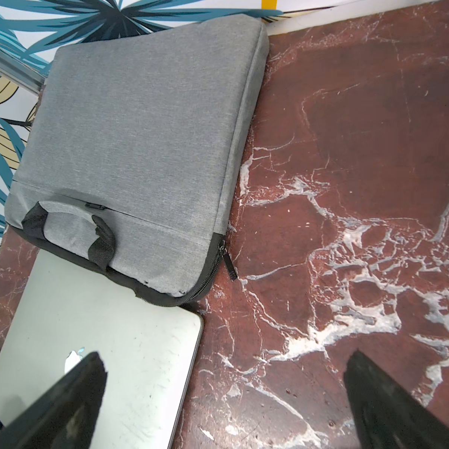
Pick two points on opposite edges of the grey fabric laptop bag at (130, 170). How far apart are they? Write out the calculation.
True span ~ 29.8 cm
Opposite edges: (115, 281), (150, 34)
Apparent span = sqrt((150 - 115)**2 + (281 - 34)**2) = 249 px
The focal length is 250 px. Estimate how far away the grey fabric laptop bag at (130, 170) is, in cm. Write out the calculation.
Depth = focal length * true span / apparent span = 250 * 29.8 / 249 = 29.9 cm
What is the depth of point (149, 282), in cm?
27.0
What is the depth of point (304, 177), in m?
0.250
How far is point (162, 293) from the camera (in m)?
0.270
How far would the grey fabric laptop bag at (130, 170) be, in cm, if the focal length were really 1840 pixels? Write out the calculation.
Depth = focal length * true span / apparent span = 1840 * 29.8 / 249 = 220.2 cm
